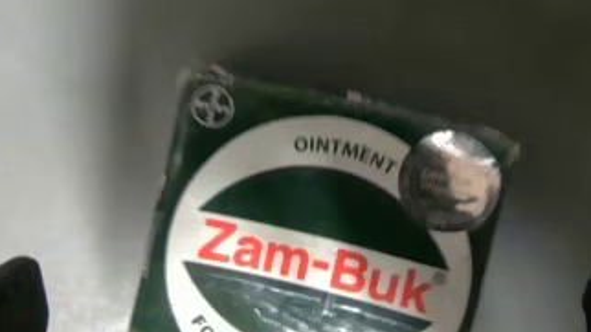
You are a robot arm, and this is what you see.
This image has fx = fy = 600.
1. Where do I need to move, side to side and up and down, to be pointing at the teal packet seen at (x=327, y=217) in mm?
3 millimeters right, 3 millimeters up.
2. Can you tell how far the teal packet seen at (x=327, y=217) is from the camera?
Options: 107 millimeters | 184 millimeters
107 millimeters
